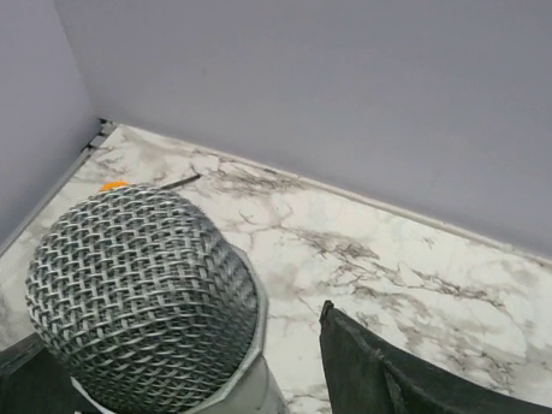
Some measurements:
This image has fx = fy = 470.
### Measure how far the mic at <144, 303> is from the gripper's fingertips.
68 millimeters

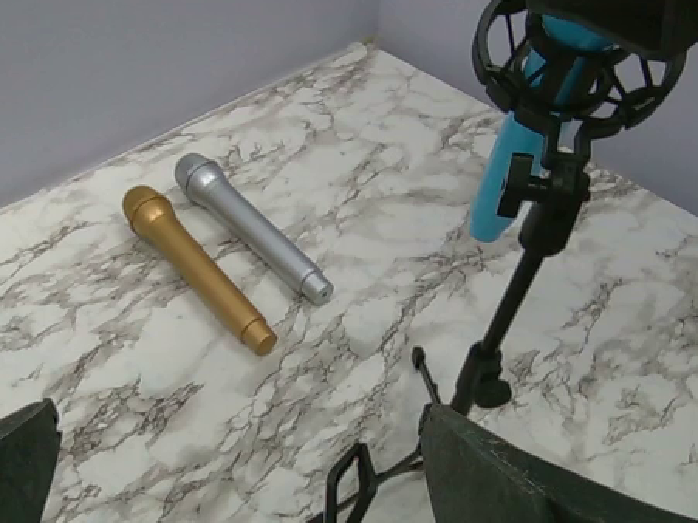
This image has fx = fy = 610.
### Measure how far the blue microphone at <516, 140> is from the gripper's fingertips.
232 millimeters

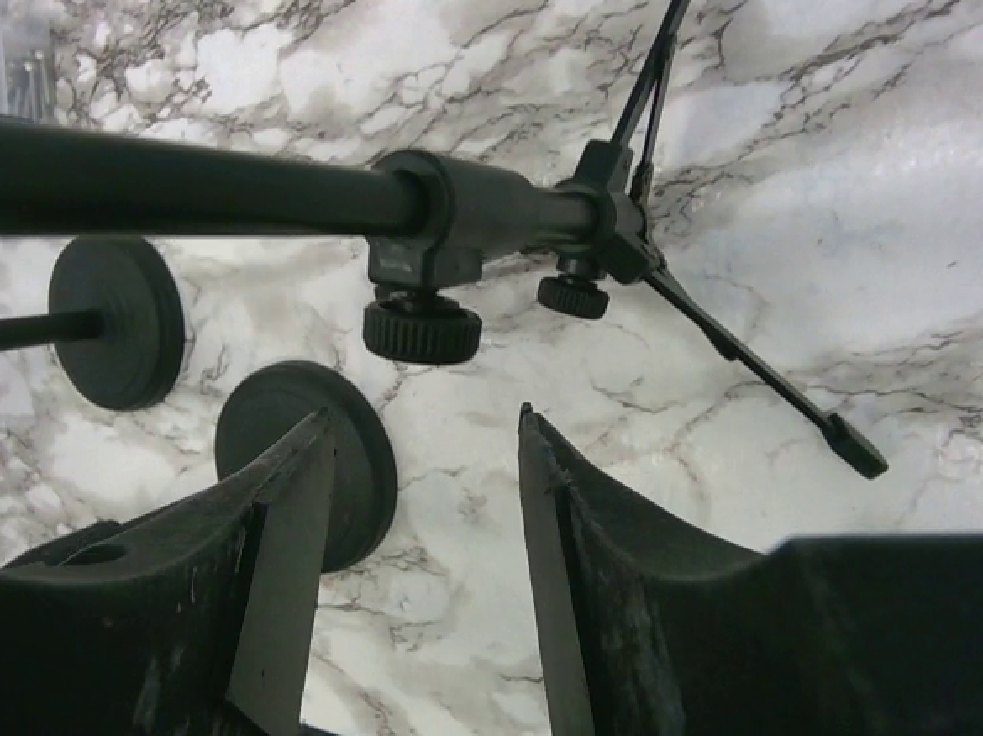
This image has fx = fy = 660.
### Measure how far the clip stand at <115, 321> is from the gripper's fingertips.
297 millimeters

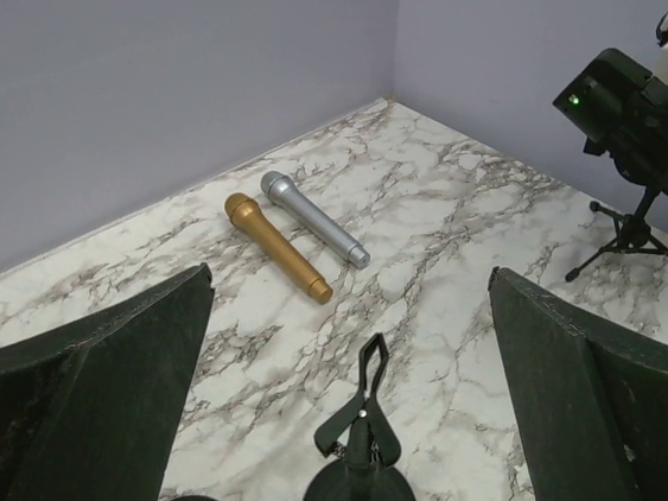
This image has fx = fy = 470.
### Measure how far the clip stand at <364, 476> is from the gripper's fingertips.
247 millimeters

